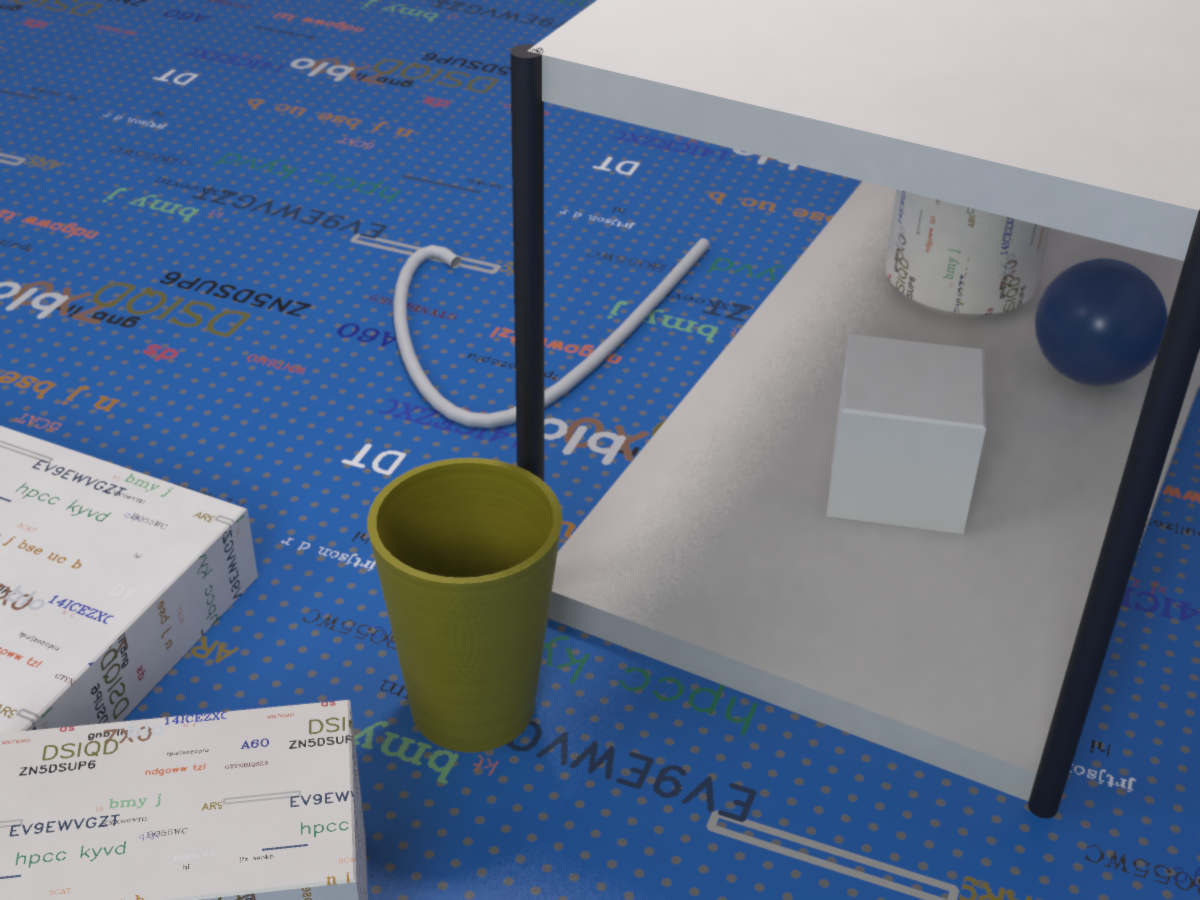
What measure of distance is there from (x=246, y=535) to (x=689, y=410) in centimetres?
21.1

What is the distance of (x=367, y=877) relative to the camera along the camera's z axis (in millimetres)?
532

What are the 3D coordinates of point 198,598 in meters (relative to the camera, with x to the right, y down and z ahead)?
(-0.156, 0.058, 0.610)

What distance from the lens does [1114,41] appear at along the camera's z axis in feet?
1.652

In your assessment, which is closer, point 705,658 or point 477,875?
point 477,875

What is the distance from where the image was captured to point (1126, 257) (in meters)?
0.838

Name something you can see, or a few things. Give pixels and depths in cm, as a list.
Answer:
- block [908,434]: 62.8 cm
- ball [1101,322]: 70.4 cm

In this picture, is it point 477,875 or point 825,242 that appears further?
point 825,242

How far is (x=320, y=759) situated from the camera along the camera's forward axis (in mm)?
482

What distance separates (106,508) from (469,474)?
0.161m

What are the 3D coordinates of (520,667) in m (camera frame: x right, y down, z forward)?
(-0.028, 0.077, 0.554)

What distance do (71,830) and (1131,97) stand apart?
0.383 m

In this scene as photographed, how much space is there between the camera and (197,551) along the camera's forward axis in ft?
1.980

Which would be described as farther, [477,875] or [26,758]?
[477,875]

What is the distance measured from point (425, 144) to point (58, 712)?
505mm

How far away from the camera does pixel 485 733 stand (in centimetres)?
57.0

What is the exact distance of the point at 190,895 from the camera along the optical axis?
1.450 feet

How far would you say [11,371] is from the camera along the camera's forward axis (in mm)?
761
